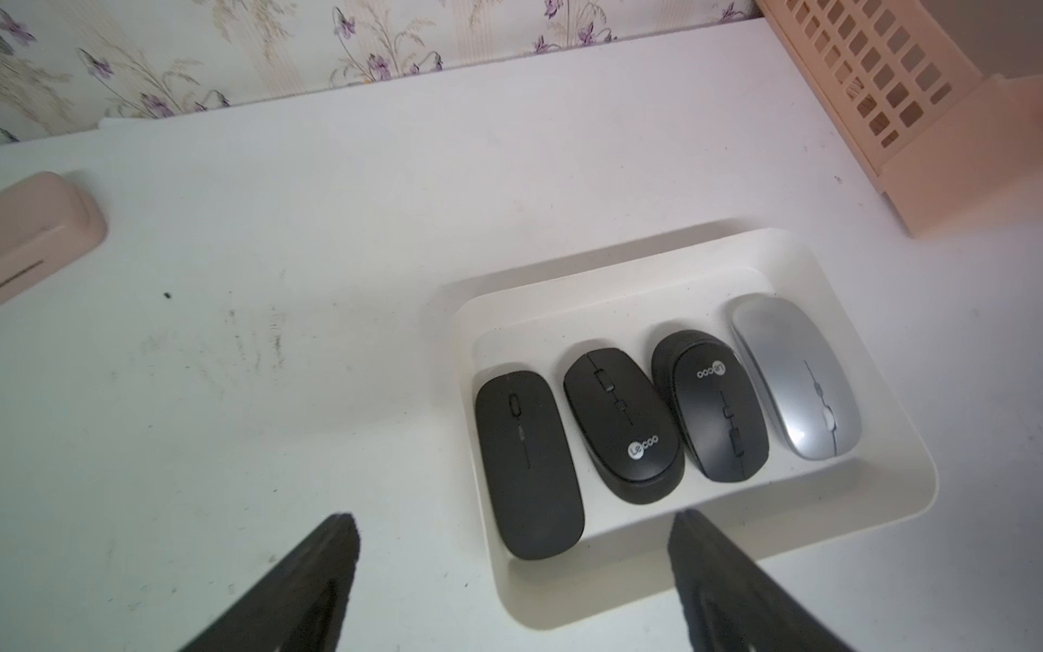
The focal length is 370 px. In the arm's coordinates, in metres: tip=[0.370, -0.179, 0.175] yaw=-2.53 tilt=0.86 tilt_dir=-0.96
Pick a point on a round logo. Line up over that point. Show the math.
Round logo: pixel (637, 450)
Going straight down, the gripper lands at: (519, 501)
Error right in the image ≈ 0.078 m
Error up in the image ≈ 0.029 m
Image right, in the arm's axes = (cos(yaw), sin(yaw)) = (cos(-2.53), sin(-2.53)) = (-0.819, -0.574)
Image up, in the arm's axes = (-sin(yaw), cos(yaw)) = (0.574, -0.819)
Move = error right × image right + error up × image up = 0.078 × (-0.819, -0.574) + 0.029 × (0.574, -0.819) = (-0.047, -0.069) m
Goal = tip + move = (0.370, -0.179) + (-0.047, -0.069) = (0.323, -0.248) m
Distance to move = √((-0.047)² + (-0.069)²) = 0.083 m
Lined up already (within 0.02 m)? 0.083 ≥ 0.02, so no
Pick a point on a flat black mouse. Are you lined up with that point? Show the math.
Flat black mouse: pixel (528, 462)
Going straight down, the gripper lands at: (519, 501)
Error right in the image ≈ 0.007 m
Error up in the image ≈ 0.022 m
Image right, in the arm's axes = (cos(yaw), sin(yaw)) = (cos(-2.53), sin(-2.53)) = (-0.819, -0.574)
Image up, in the arm's axes = (-sin(yaw), cos(yaw)) = (0.574, -0.819)
Move = error right × image right + error up × image up = 0.007 × (-0.819, -0.574) + 0.022 × (0.574, -0.819) = (0.007, -0.022) m
Goal = tip + move = (0.370, -0.179) + (0.007, -0.022) = (0.377, -0.201) m
Distance to move = √(0.007² + (-0.022)²) = 0.023 m
Lined up (within 0.02 m)? 0.023 ≥ 0.02, so no
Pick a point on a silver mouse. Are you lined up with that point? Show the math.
Silver mouse: pixel (796, 375)
Going straight down, the gripper lands at: (519, 501)
Error right in the image ≈ 0.197 m
Error up in the image ≈ 0.076 m
Image right, in the arm's axes = (cos(yaw), sin(yaw)) = (cos(-2.53), sin(-2.53)) = (-0.819, -0.574)
Image up, in the arm's axes = (-sin(yaw), cos(yaw)) = (0.574, -0.819)
Move = error right × image right + error up × image up = 0.197 × (-0.819, -0.574) + 0.076 × (0.574, -0.819) = (-0.118, -0.175) m
Goal = tip + move = (0.370, -0.179) + (-0.118, -0.175) = (0.252, -0.354) m
Distance to move = √((-0.118)² + (-0.175)²) = 0.211 m
Lined up (within 0.02 m)? 0.211 ≥ 0.02, so no
